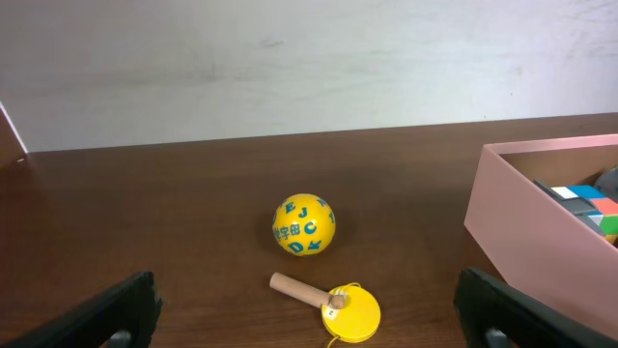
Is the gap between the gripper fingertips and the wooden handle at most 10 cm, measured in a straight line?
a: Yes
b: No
b
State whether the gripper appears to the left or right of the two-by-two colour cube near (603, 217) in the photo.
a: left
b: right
a
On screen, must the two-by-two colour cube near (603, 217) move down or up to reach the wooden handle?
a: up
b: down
b
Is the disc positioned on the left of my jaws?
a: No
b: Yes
a
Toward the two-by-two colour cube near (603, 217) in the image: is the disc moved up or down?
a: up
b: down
a
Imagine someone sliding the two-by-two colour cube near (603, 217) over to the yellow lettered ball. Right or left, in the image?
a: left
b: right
a
